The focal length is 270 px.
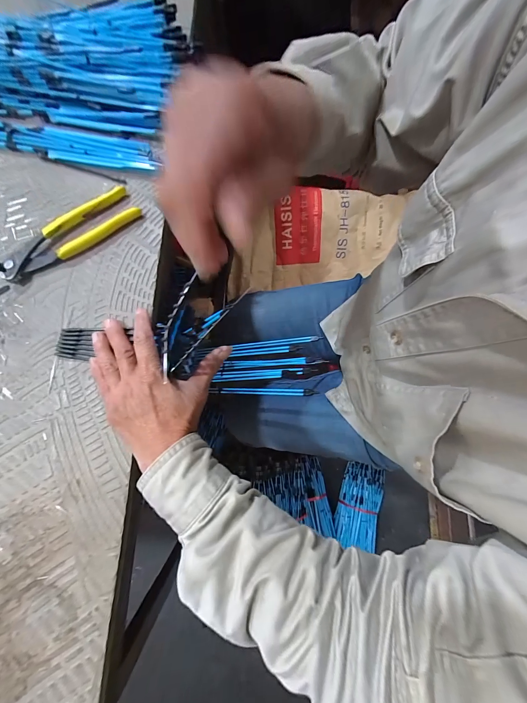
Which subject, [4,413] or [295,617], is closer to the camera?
[295,617]

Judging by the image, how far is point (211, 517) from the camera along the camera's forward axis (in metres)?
0.210

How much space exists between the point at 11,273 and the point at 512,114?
44.1cm

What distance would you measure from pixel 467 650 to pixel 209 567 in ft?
0.488

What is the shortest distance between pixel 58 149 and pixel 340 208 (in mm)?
790

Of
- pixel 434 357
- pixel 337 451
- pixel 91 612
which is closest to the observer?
pixel 434 357

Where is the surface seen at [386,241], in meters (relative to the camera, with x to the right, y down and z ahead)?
(0.422, -0.377, 0.932)

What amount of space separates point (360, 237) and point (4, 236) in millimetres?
948

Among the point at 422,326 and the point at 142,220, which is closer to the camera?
the point at 422,326

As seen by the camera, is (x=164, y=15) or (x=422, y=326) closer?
(x=422, y=326)

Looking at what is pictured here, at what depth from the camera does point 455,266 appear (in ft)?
0.594

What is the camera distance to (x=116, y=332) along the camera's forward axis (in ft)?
0.915

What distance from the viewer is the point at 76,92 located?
334 millimetres

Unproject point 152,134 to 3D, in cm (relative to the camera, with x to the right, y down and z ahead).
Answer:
(-14.2, -27.7, 34.5)

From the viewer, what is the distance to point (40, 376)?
0.284 m

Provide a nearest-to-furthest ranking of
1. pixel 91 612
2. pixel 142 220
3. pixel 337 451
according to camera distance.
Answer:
pixel 91 612 → pixel 142 220 → pixel 337 451

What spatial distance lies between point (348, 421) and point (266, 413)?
5.64 inches

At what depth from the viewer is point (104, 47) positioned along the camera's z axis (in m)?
0.330

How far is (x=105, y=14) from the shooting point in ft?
1.140

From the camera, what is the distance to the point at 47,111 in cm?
34.4

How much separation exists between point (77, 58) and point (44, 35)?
5.3cm

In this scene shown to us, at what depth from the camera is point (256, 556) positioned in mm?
191

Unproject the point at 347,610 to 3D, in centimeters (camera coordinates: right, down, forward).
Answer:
(5.7, 17.5, 18.2)
